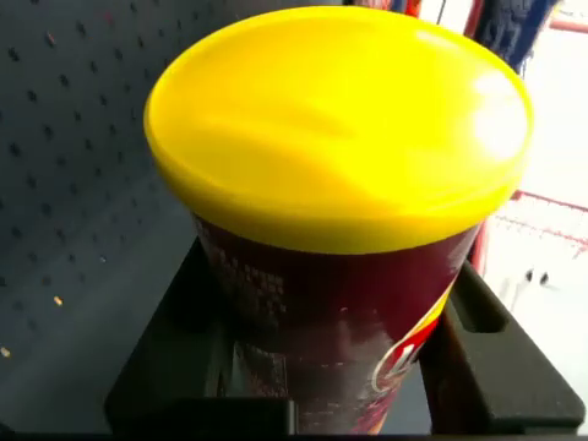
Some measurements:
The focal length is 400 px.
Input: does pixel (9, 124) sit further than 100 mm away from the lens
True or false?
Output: True.
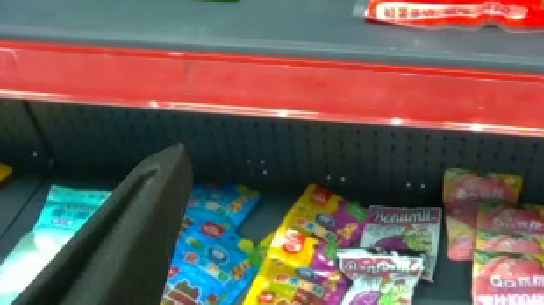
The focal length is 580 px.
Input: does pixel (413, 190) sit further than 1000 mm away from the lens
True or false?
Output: False.
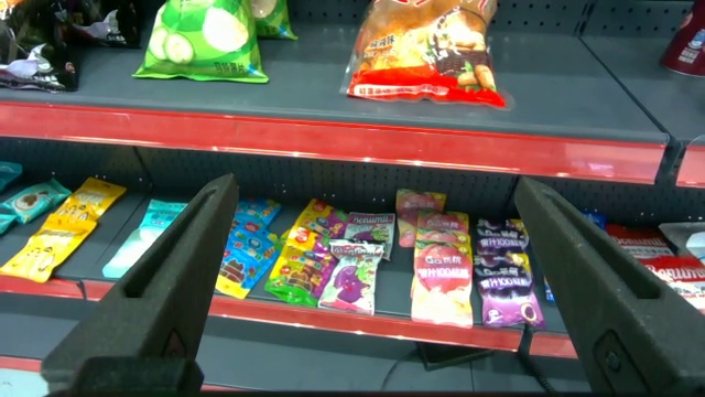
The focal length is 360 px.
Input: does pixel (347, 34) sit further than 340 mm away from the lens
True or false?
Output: True.
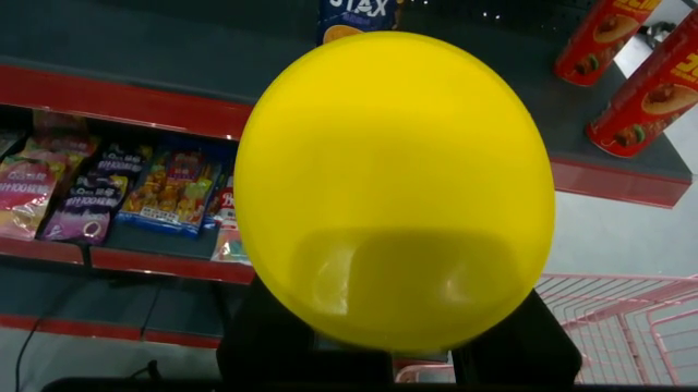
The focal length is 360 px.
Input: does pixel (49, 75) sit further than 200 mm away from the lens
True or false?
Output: True.
